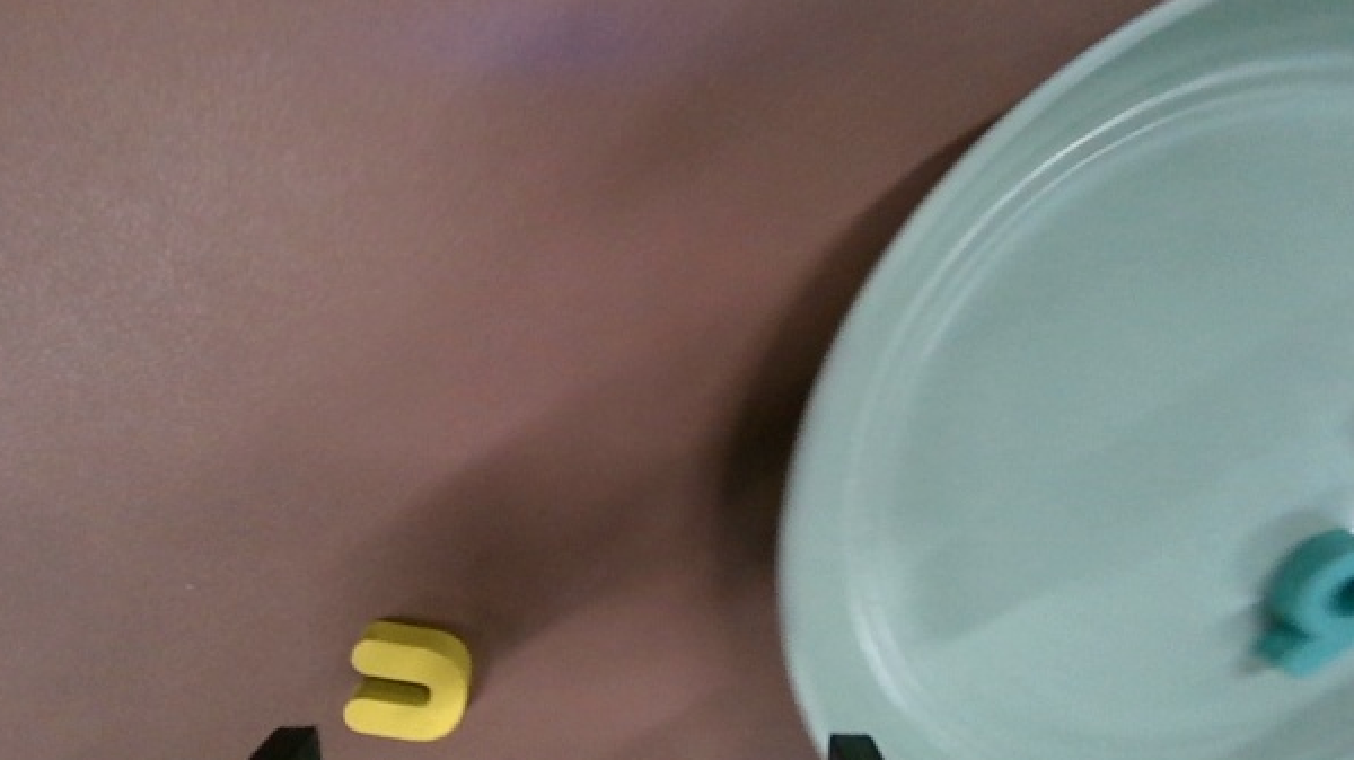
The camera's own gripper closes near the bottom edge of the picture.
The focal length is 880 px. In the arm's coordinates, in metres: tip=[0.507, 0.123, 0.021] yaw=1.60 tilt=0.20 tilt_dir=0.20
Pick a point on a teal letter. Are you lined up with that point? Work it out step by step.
Teal letter: at (1316, 605)
Spot straight below the gripper: (583, 669)
Gap right in the image ≈ 0.157 m
Gap up in the image ≈ 0.014 m
Image right, in the arm's axes = (cos(yaw), sin(yaw)) = (cos(1.60), sin(1.60)) = (-0.029, 1.000)
Image up, in the arm's axes = (-sin(yaw), cos(yaw)) = (-1.000, -0.029)
Move = gap right · image right + gap up · image up = 0.157 · (-0.029, 1.000) + 0.014 · (-1.000, -0.029) = (-0.019, 0.157) m
Target = tip + move = (0.507, 0.123) + (-0.019, 0.157) = (0.488, 0.280) m
Distance to move = √((-0.019)² + 0.157²) = 0.158 m
Lined up (within 0.02 m)? 0.158 ≥ 0.02, so no
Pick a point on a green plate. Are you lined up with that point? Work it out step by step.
Green plate: at (1043, 456)
Spot straight below the gripper: (583, 669)
Gap right in the image ≈ 0.094 m
Gap up in the image ≈ 0.048 m
Image right, in the arm's axes = (cos(yaw), sin(yaw)) = (cos(1.60), sin(1.60)) = (-0.029, 1.000)
Image up, in the arm's axes = (-sin(yaw), cos(yaw)) = (-1.000, -0.029)
Move = gap right · image right + gap up · image up = 0.094 · (-0.029, 1.000) + 0.048 · (-1.000, -0.029) = (-0.051, 0.093) m
Target = tip + move = (0.507, 0.123) + (-0.051, 0.093) = (0.456, 0.216) m
Distance to move = √((-0.051)² + 0.093²) = 0.106 m
Lined up (within 0.02 m)? 0.106 ≥ 0.02, so no
